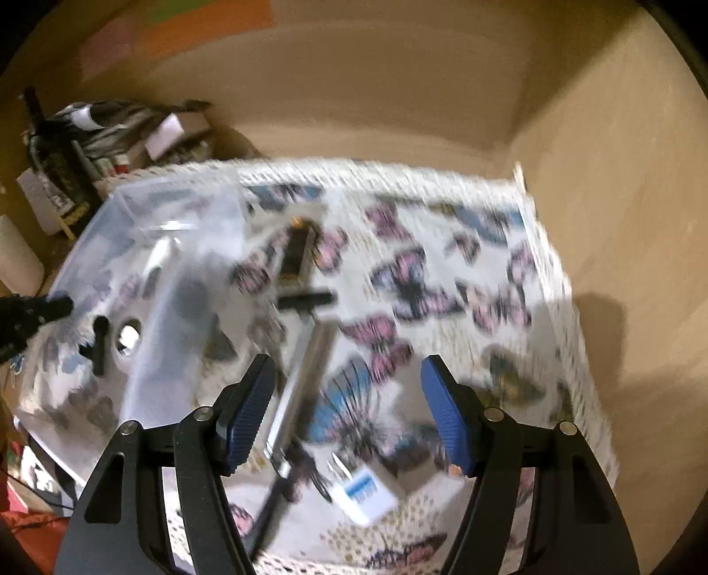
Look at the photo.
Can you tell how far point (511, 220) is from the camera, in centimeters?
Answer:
Point (511, 220) sits about 26.3 cm away.
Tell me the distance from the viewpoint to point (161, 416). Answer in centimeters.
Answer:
Depth: 15.7 cm.
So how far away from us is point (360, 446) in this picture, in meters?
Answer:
Point (360, 446) sits about 0.155 m away.
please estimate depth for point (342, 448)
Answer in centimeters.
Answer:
That's 15.5 cm.
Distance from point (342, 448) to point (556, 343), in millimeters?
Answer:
Approximately 198 mm.
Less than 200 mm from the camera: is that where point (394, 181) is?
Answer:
No.
